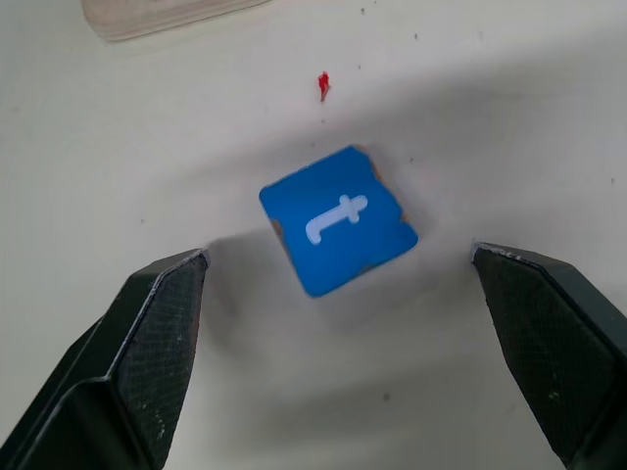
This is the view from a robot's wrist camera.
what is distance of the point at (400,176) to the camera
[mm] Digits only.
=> 109
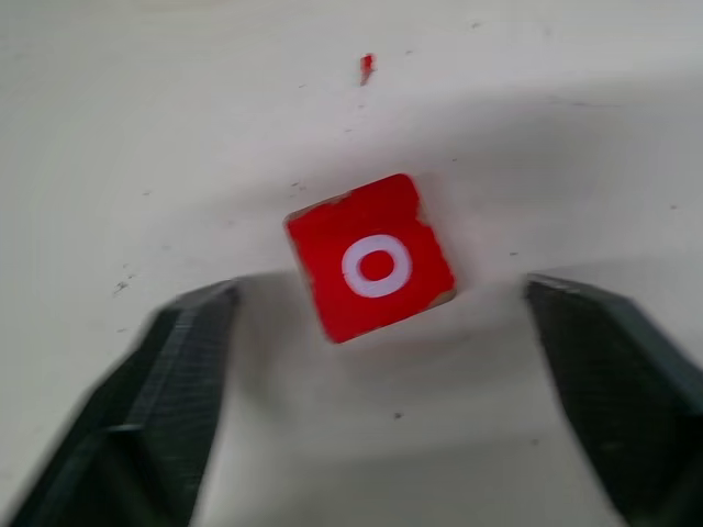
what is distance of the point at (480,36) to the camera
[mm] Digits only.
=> 116
